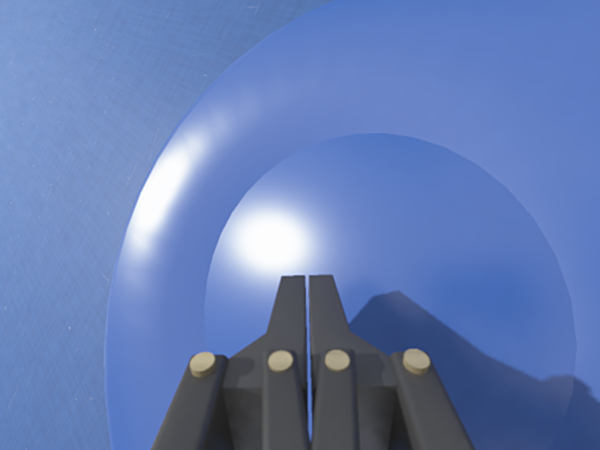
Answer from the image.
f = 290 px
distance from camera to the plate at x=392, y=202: 10.5 cm.
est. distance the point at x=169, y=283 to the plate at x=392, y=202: 11.0 cm.
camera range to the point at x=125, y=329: 14.1 cm.
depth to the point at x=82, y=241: 21.1 cm.
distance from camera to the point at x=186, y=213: 14.6 cm.
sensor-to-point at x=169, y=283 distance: 14.3 cm.
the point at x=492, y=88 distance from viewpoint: 9.0 cm.
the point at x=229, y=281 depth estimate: 13.4 cm.
